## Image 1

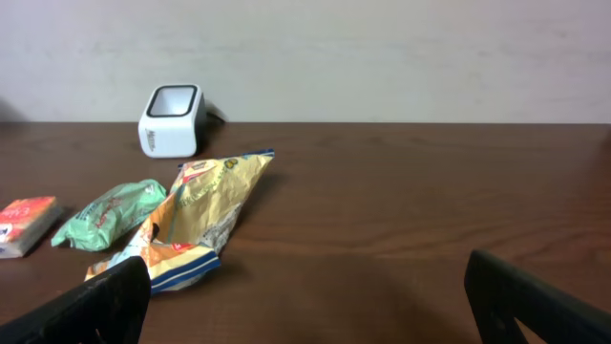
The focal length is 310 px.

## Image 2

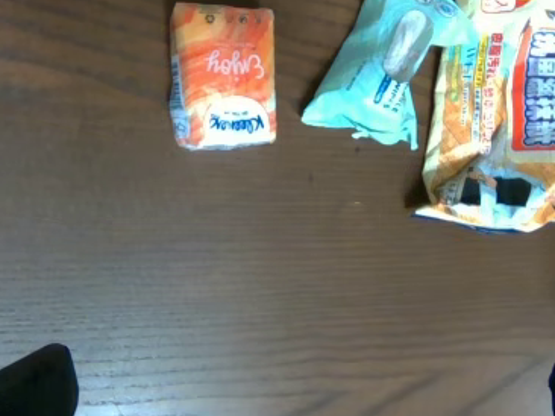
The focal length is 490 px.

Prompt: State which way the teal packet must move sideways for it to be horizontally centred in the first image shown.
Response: Right

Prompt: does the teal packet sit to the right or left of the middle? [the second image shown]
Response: Right

